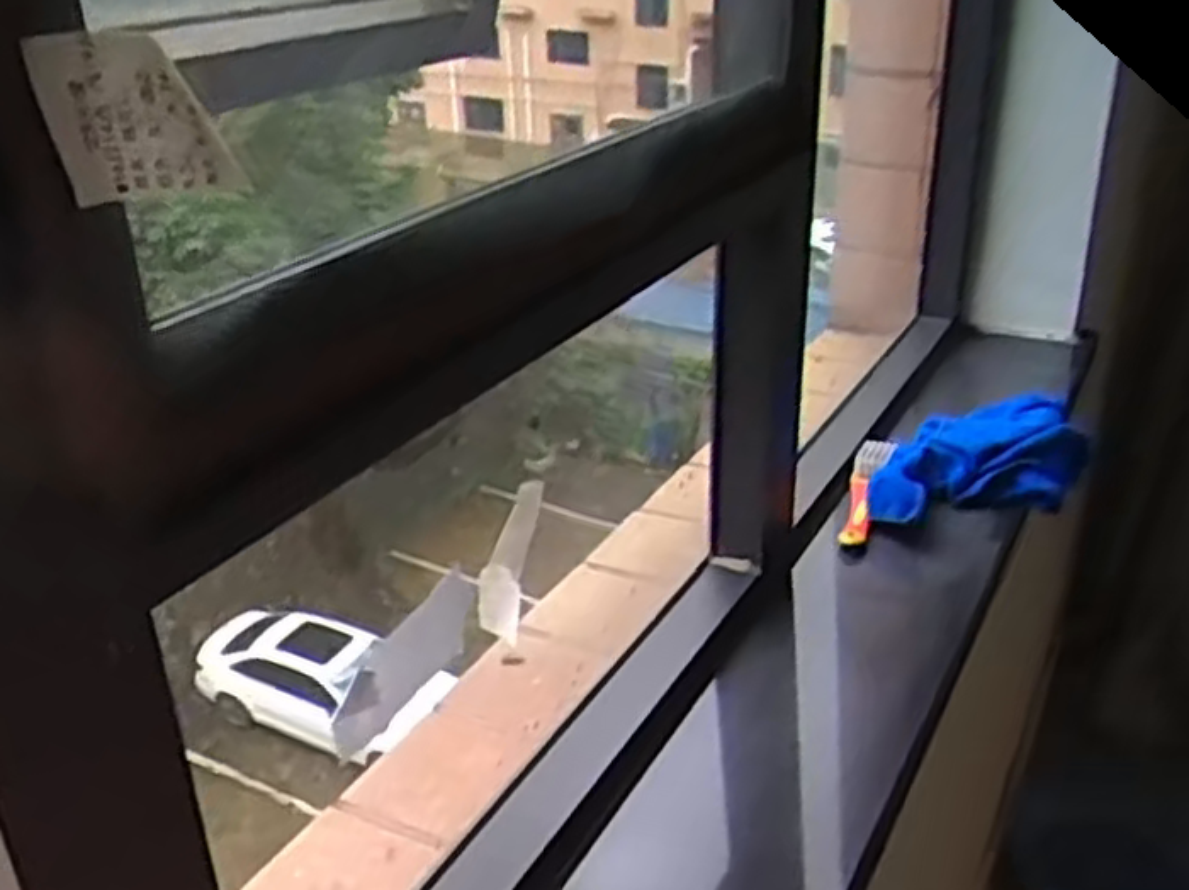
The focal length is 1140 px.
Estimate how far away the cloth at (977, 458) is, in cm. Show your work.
Endpoints: (872, 475), (1088, 456)
True size ≈ 18.8 cm
Size in pixels = √((1088 - 872)² + (475 - 456)²) = 217 px
Depth = focal length × true size / size in pixels = 1140 × 18.8 / 217 = 98.8 cm
